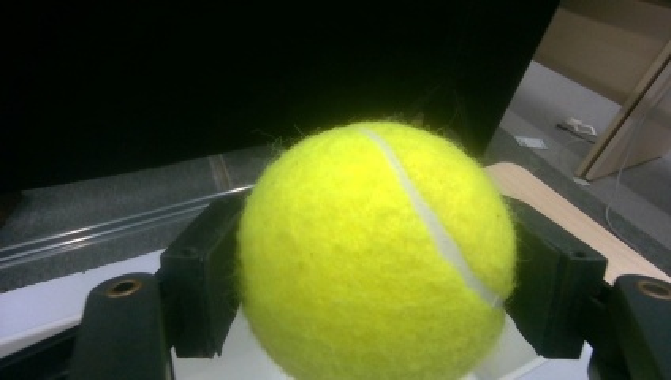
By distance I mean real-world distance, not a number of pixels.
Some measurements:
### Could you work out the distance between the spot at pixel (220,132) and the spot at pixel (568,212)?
40.1 inches

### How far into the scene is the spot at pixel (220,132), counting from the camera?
45.0 inches

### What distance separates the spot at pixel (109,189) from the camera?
47.9 inches

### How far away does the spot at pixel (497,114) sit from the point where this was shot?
47.9 inches

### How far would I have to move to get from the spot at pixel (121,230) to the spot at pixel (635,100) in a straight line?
72.4 inches

